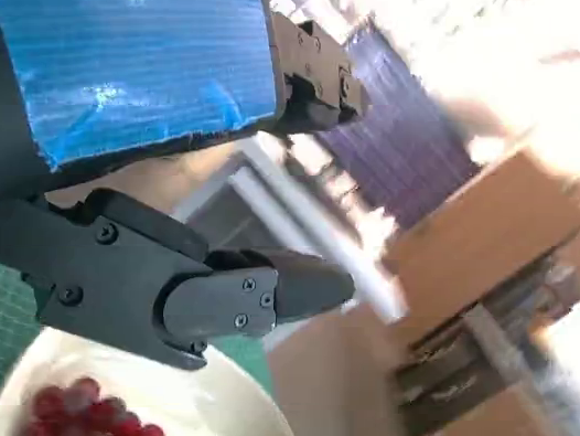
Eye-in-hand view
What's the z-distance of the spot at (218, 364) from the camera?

The spot at (218, 364) lies at roughly 34 cm from the camera.

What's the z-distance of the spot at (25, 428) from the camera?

The spot at (25, 428) lies at roughly 22 cm from the camera.

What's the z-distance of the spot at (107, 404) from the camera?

The spot at (107, 404) lies at roughly 26 cm from the camera.

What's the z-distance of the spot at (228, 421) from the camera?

The spot at (228, 421) lies at roughly 35 cm from the camera.

